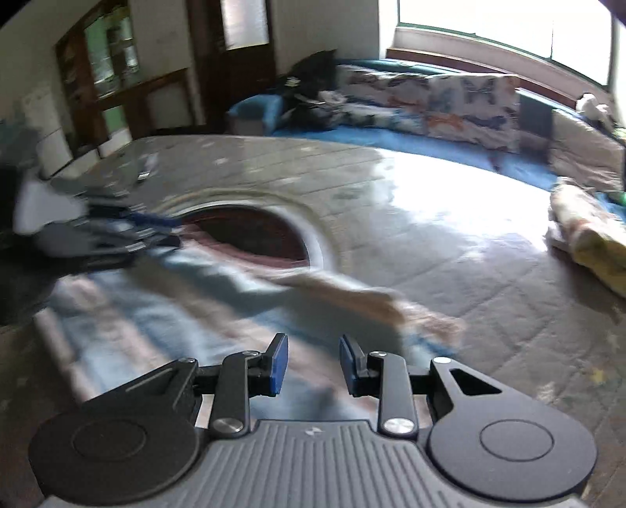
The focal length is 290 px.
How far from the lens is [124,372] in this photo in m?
0.185

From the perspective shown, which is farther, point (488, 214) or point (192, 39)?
point (192, 39)

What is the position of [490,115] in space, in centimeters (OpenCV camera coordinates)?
(100.4, -88.2, 123.8)

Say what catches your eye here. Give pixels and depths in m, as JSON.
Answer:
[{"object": "blurred garment", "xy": [176, 312], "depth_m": 0.228}]

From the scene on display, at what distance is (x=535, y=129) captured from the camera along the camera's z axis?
3.960 ft

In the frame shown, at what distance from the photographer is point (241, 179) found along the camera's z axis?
393 millimetres

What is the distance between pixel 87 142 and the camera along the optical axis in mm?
3107

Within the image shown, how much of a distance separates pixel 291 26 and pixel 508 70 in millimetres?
1707

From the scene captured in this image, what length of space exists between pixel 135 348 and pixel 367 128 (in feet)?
5.007

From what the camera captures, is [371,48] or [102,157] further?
[102,157]

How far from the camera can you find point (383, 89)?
4.683ft

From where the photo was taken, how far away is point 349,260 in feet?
0.872

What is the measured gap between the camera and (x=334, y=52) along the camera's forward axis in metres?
1.450

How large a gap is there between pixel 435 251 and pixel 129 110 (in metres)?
3.440

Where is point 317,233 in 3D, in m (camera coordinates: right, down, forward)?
(0.005, -0.038, 0.297)

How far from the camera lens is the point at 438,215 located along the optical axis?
30.9cm

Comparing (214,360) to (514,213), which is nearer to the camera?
(214,360)

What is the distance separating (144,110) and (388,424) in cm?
351.6
